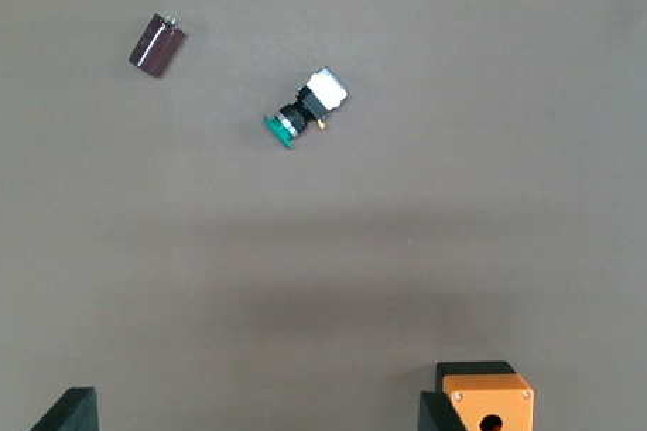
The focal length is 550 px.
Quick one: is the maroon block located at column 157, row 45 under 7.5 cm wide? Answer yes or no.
Yes.
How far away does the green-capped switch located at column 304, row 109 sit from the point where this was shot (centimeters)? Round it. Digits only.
51
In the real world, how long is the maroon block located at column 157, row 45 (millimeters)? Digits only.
53
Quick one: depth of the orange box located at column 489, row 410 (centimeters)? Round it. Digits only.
51
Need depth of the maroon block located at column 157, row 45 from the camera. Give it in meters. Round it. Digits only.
0.50
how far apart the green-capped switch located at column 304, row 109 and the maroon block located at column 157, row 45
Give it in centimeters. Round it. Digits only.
15
